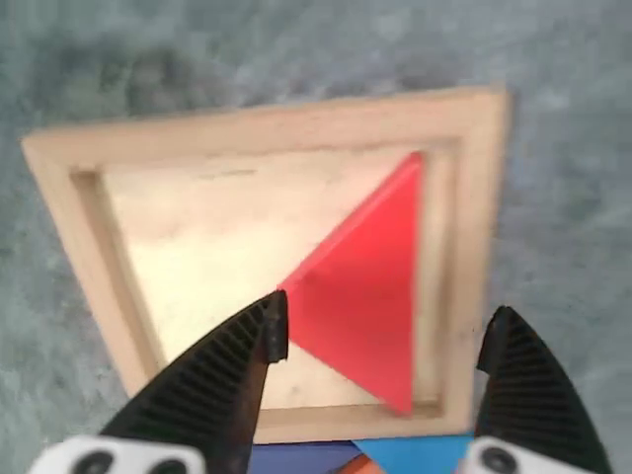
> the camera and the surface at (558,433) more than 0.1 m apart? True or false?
false
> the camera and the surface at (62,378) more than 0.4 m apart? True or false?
false
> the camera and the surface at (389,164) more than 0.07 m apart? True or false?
true
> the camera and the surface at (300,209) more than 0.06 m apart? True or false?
true
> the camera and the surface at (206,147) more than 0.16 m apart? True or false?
false
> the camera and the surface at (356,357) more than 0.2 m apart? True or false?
false
